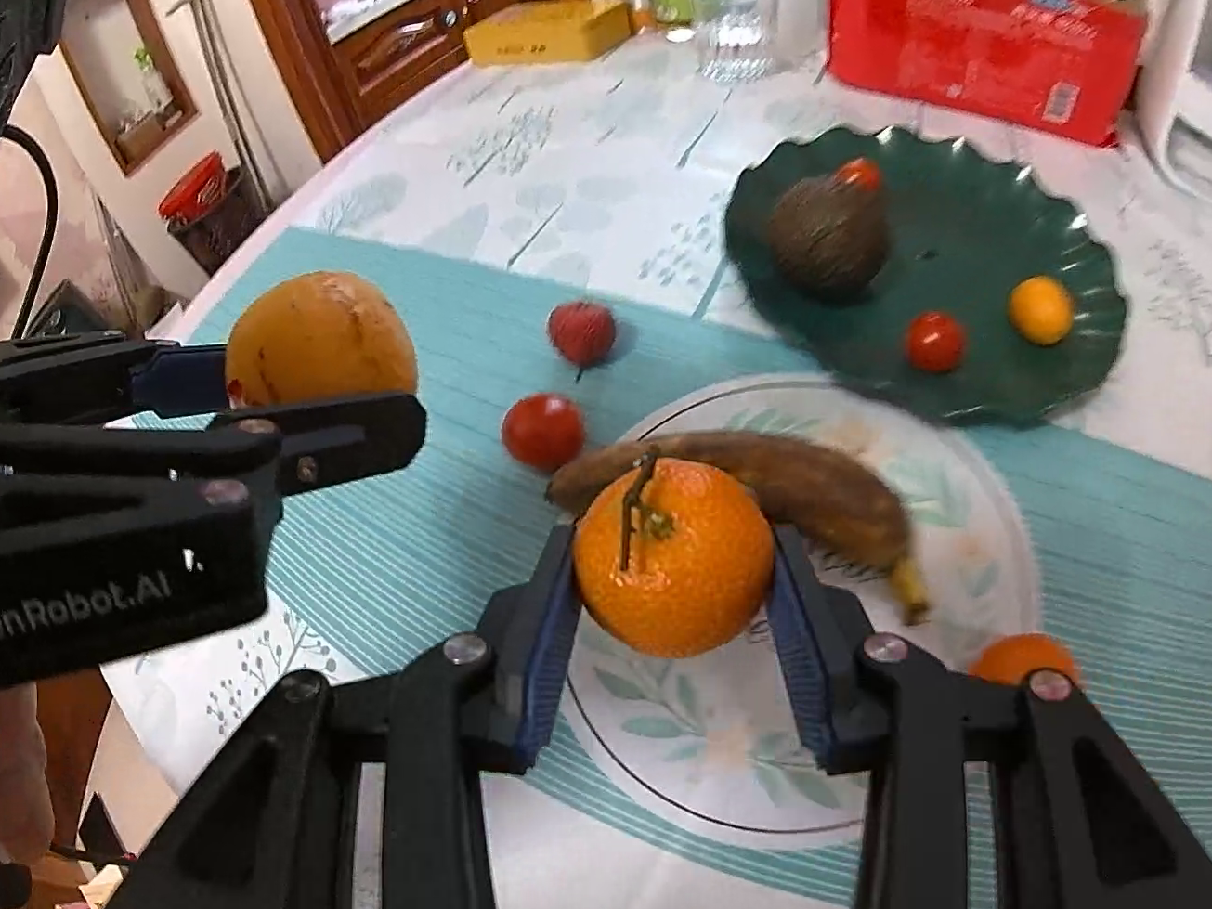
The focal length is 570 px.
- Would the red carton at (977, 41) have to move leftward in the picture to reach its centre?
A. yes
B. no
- A. yes
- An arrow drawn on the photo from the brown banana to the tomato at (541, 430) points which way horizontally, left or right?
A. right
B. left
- B. left
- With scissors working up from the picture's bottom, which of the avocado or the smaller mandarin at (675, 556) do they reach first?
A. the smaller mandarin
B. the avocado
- A. the smaller mandarin
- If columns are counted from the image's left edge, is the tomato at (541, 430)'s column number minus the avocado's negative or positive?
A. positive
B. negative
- B. negative
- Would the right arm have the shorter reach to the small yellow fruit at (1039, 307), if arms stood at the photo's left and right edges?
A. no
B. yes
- B. yes
